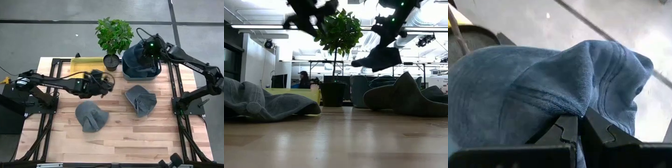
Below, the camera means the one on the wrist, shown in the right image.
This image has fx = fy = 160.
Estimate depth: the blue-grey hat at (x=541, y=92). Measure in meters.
0.10
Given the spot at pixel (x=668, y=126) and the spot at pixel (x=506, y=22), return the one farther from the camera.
spot at pixel (x=506, y=22)
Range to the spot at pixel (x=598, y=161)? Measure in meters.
0.06
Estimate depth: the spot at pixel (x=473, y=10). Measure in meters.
1.55
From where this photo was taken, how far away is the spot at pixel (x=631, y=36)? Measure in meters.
1.82
